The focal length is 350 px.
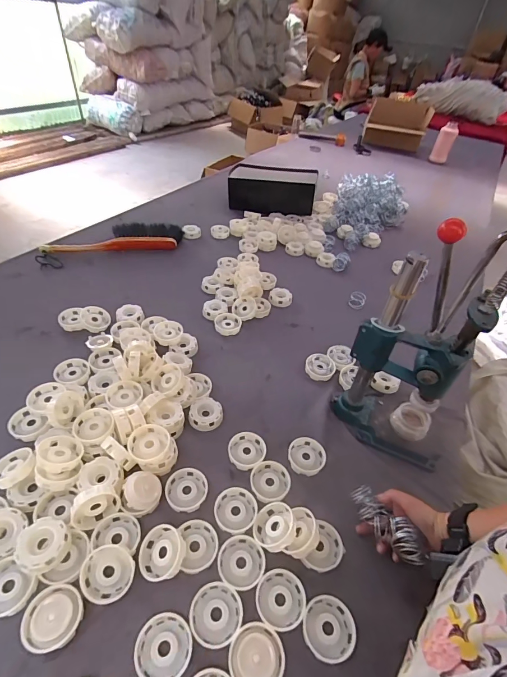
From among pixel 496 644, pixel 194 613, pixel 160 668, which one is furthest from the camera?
pixel 194 613

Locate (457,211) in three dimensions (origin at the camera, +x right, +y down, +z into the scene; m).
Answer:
(1.044, -0.647, 1.771)

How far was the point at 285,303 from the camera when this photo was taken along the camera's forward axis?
943mm

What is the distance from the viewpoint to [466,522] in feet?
1.460

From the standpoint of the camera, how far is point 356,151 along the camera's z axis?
199.4 centimetres

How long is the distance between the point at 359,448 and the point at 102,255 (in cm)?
89.2

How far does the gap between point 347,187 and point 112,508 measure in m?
1.426

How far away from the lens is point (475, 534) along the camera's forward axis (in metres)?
0.426

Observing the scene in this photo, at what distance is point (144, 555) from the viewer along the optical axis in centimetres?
49.4

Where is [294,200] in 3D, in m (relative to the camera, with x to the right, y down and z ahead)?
(0.157, -0.523, 1.314)

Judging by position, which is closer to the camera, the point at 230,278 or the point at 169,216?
the point at 230,278

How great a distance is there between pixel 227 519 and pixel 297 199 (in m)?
1.128

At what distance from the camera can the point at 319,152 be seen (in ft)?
6.422

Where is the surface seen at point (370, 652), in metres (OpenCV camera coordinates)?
(0.149, 0.399, 0.440)

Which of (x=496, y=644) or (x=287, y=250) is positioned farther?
(x=287, y=250)

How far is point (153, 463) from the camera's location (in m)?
0.557

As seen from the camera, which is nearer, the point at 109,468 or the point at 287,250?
the point at 109,468

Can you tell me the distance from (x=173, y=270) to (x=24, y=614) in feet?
2.776

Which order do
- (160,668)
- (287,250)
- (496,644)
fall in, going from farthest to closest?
(287,250), (160,668), (496,644)

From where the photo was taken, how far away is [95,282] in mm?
1004

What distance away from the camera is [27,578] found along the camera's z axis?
0.463 m

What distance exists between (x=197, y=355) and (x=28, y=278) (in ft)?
1.837

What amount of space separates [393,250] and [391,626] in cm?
107.5
